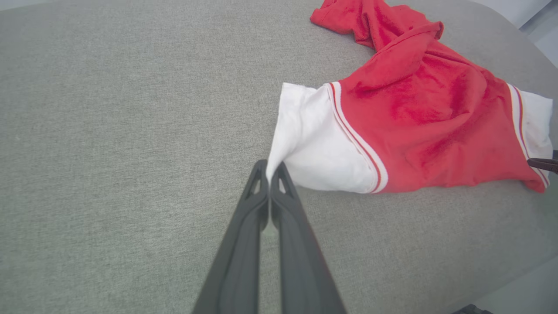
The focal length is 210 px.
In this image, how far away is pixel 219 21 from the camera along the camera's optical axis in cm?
29.7

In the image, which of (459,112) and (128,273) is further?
(459,112)

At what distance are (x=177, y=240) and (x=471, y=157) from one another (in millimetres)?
305

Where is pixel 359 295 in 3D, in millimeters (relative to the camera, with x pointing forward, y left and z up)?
(186, -73, -130)

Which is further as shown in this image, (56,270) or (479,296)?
(479,296)

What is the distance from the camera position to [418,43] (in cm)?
26.5

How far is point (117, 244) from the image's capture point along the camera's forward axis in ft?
0.559

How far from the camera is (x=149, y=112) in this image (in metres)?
0.218

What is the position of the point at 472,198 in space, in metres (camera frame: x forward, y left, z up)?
(0.234, -0.221, -0.055)

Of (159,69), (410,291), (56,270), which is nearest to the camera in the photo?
(56,270)

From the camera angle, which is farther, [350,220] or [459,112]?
[459,112]

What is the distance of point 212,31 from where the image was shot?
284 mm

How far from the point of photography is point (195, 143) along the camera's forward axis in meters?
0.210

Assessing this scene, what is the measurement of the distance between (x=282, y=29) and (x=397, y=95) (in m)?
0.181

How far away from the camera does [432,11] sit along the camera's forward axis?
396 mm

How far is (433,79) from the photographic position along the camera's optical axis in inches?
11.04

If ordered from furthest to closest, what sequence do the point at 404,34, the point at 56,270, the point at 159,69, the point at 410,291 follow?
1. the point at 404,34
2. the point at 159,69
3. the point at 410,291
4. the point at 56,270

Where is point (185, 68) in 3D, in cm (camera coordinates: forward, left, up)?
(24.8, 10.7, 9.6)

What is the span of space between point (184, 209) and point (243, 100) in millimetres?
127

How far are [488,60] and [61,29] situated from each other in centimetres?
64.9

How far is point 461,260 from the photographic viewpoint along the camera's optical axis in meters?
0.211

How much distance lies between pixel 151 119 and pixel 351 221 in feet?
0.731

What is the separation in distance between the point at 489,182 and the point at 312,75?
9.80 inches
